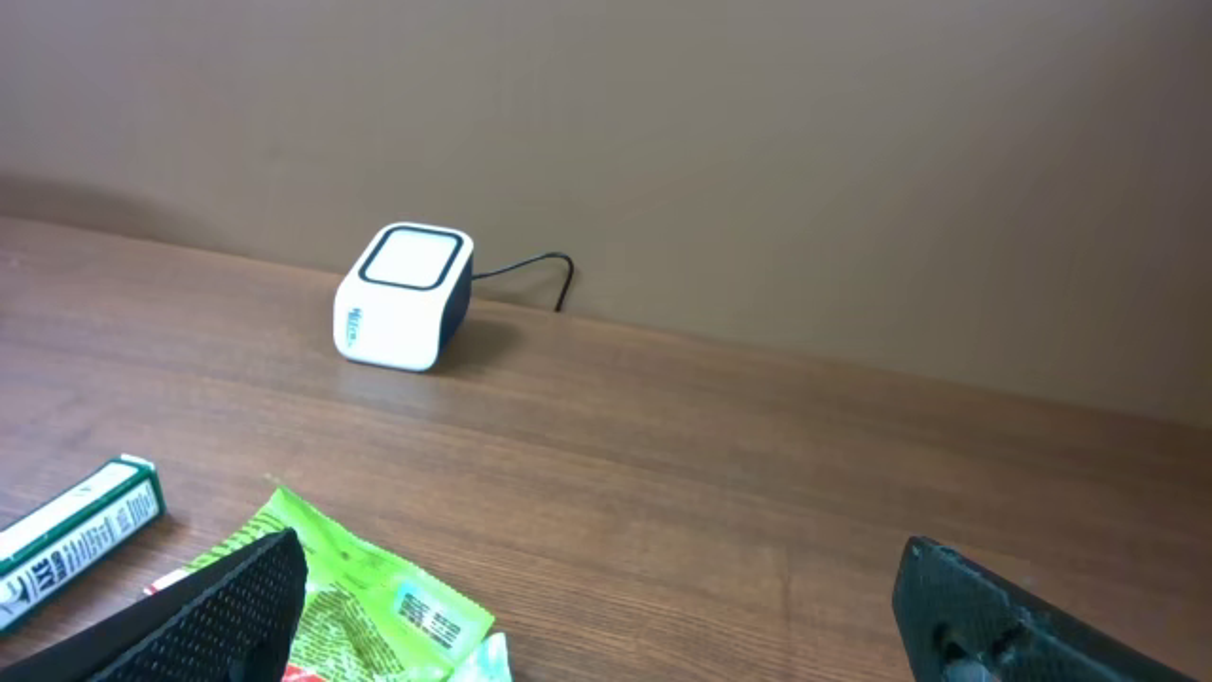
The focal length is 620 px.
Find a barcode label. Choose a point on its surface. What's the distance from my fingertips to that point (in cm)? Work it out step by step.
Where the fingertips would meet: pixel (599, 564), depth ≈ 9.5 cm
Barcode label: pixel (423, 612), depth ≈ 26.4 cm
Ahead = object depth − fingertip depth = 26.4 − 9.5 = 16.9 cm
Right of the fingertips ≈ -7.6 cm
Down from the fingertips ≈ 8.4 cm
Total distance = √(ahead² + right² + down²) = √(16.9² + (-7.6)² + 8.4²) = 20.3 cm
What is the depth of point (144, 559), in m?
0.305
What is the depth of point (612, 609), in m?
0.313
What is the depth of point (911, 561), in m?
0.091
